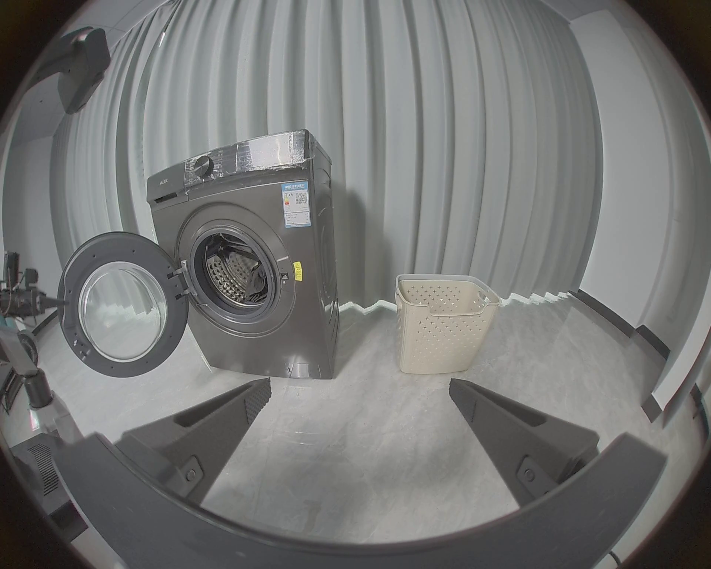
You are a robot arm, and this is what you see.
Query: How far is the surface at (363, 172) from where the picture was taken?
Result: ~88.0 cm
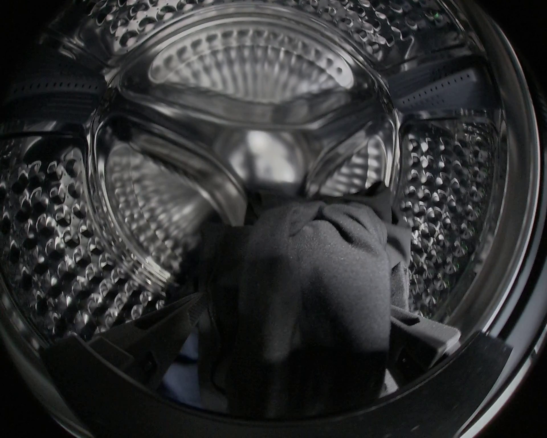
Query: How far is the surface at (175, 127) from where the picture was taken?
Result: ~12.9 cm
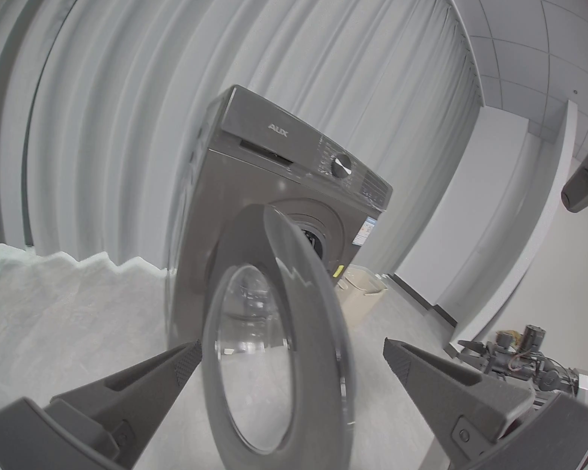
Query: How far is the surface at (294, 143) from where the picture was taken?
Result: ~38.4 cm
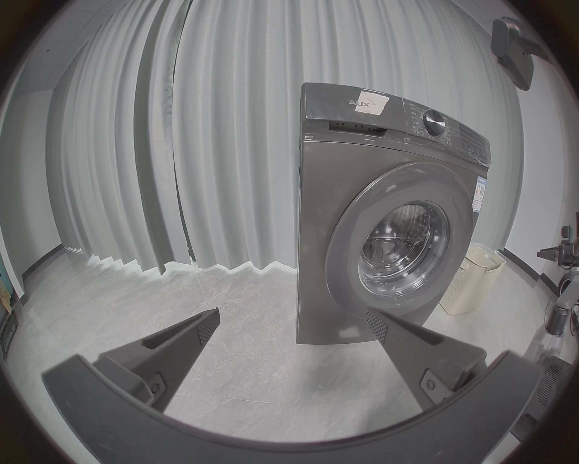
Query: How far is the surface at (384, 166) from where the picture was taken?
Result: ~28.2 cm
